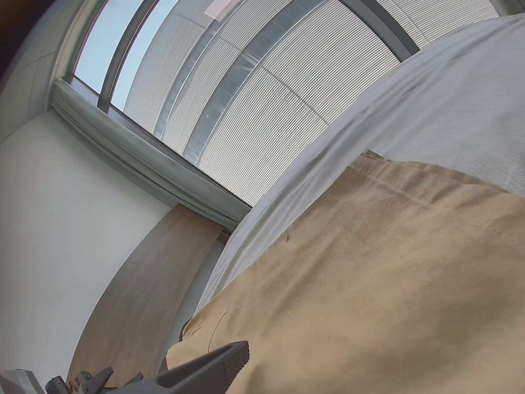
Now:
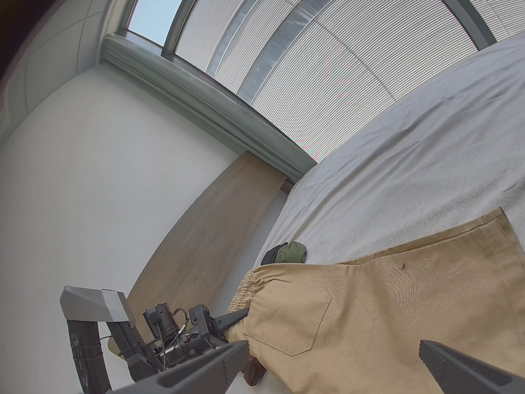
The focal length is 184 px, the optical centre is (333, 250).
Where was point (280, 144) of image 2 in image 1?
[210, 194]
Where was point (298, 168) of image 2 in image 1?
[234, 218]
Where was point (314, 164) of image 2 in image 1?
[249, 210]
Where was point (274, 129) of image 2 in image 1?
[202, 178]
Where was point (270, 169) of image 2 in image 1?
[204, 221]
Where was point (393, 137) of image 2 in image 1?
[302, 170]
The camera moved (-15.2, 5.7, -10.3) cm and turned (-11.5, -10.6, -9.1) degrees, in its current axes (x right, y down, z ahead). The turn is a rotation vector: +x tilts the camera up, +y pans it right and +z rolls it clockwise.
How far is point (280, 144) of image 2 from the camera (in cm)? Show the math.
In image 1: (210, 194)
Lens distortion: too large to triangulate
Estimated depth ≈ 116.1 cm
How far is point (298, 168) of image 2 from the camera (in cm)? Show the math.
In image 1: (234, 218)
Lens distortion: too large to triangulate
Estimated depth ≈ 131.2 cm
